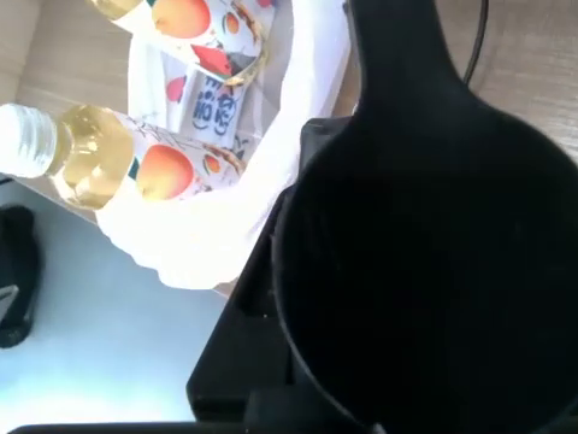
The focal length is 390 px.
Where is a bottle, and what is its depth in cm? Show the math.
Position in the image: (95, 148)
Edge pixels: (93, 209), (126, 116)
Size in pixels = √((126 - 93)² + (209 - 116)²) = 99 px
Real size ≈ 6.7 cm
Depth = focal length × real size / size in pixels = 390 × 6.7 / 99 = 26.4 cm
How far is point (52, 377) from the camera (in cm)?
158.9
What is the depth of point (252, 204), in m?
0.30
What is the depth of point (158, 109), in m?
0.41
